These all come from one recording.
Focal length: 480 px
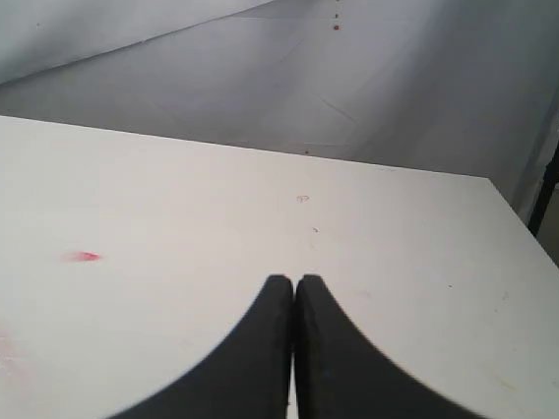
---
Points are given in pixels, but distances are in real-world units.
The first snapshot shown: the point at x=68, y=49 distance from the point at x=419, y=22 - 655mm
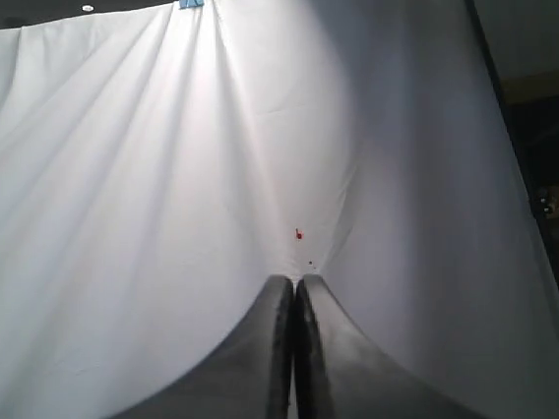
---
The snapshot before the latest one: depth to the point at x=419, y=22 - 893mm
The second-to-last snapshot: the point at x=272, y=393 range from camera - 66mm
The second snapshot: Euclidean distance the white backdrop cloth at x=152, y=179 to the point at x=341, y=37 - 496mm
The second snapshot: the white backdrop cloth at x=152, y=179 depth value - 991mm
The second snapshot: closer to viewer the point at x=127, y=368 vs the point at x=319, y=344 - the point at x=319, y=344
